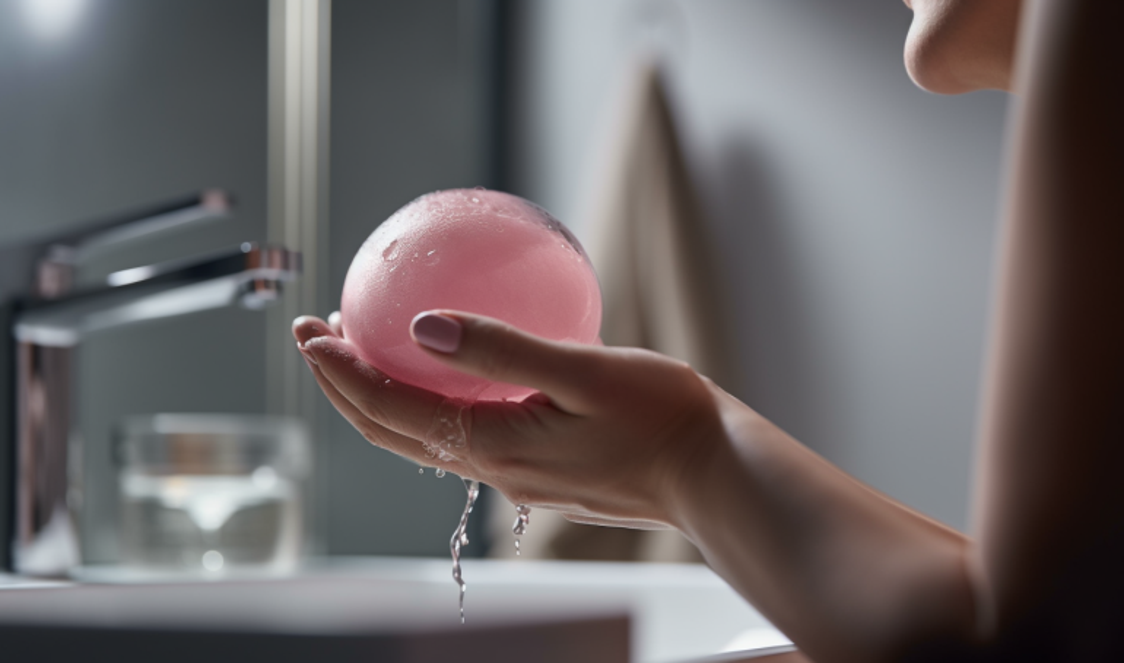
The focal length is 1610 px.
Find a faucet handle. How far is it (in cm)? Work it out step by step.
Pixel: (120, 234)
Edges: (35, 273), (225, 192)
Size in the image = √((225 − 35)² + (273 − 192)²) = 207 px
Real size ≈ 10.2 cm
Distance from the camera = focal length × real size / size in the image = 1610 × 10.2 / 207 = 79.3 cm
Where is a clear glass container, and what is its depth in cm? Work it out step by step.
Pixel: (212, 492)
Edges: (120, 492), (302, 494)
Size in the image = √((302 − 120)² + (494 − 492)²) = 182 px
Real size ≈ 9.7 cm
Distance from the camera = focal length × real size / size in the image = 1610 × 9.7 / 182 = 85.8 cm
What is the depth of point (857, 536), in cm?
50.2
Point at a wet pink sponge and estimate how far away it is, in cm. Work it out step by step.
Pixel: (466, 278)
Edges: (340, 307), (589, 263)
Size in the image = √((589 − 340)² + (307 − 263)²) = 253 px
Real size ≈ 9.0 cm
Distance from the camera = focal length × real size / size in the image = 1610 × 9.0 / 253 = 57.3 cm
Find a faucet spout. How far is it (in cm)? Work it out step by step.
Pixel: (159, 292)
Edges: (13, 327), (299, 260)
Size in the image = √((299 − 13)² + (327 − 260)²) = 294 px
Real size ≈ 14.3 cm
Distance from the camera = focal length × real size / size in the image = 1610 × 14.3 / 294 = 78.3 cm
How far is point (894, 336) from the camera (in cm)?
92.1
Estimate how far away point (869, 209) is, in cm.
93.6
